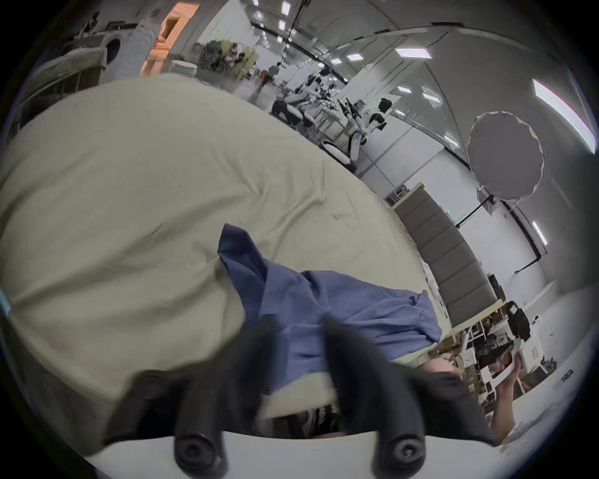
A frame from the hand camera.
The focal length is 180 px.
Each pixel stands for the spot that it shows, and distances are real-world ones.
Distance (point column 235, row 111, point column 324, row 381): 804 millimeters
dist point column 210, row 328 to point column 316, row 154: 868 millimeters
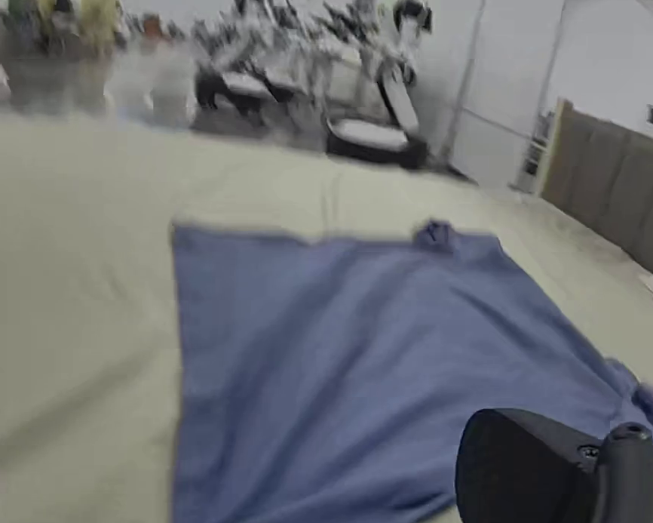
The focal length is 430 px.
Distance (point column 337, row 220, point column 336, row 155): 2256 millimeters
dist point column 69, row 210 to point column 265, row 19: 3834 millimeters
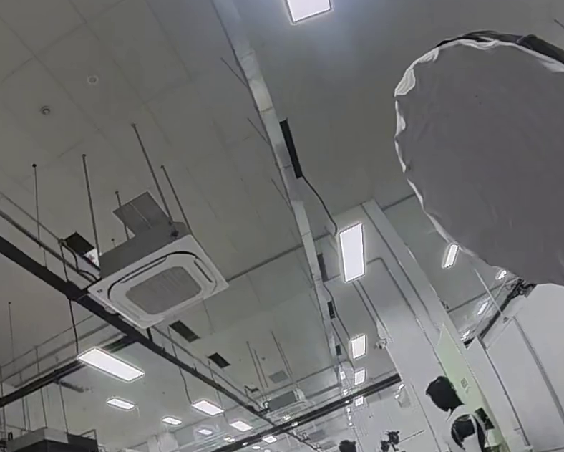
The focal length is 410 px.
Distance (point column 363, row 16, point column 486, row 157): 4266 millimeters
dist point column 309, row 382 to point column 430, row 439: 4278 millimeters
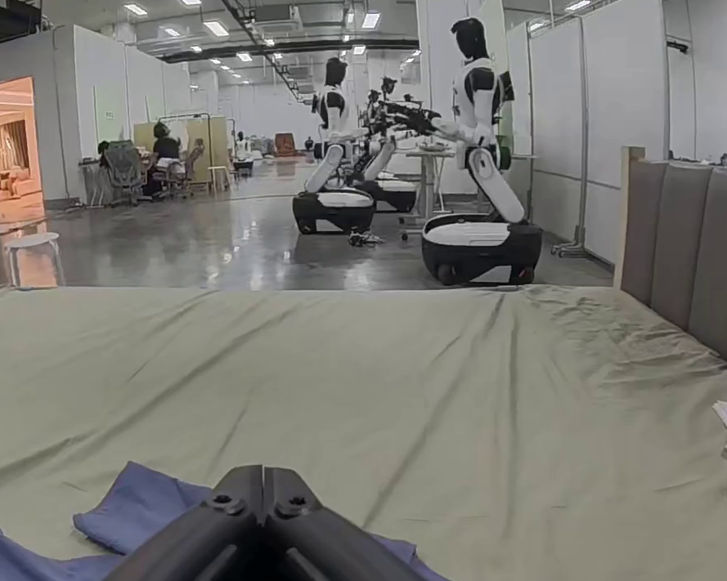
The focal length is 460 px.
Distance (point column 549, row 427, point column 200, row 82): 8648 millimeters
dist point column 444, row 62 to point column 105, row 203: 5662 millimeters
